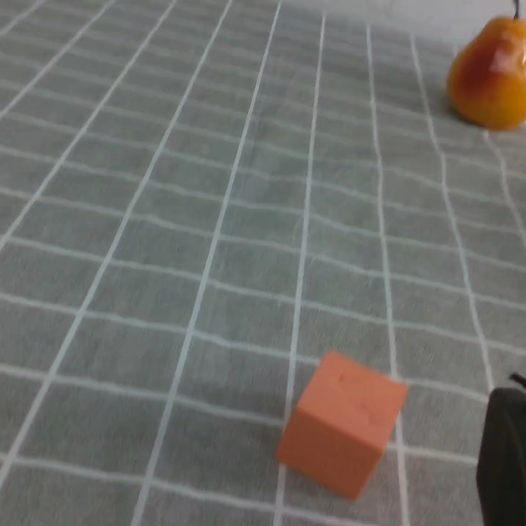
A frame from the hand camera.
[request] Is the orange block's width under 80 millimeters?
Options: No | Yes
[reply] Yes
